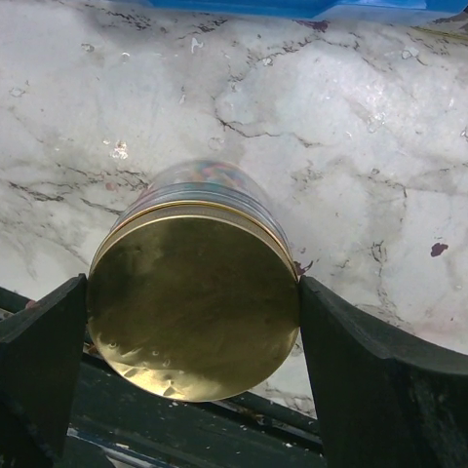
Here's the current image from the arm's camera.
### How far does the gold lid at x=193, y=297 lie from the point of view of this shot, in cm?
13.8

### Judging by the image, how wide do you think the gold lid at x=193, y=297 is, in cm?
7.6

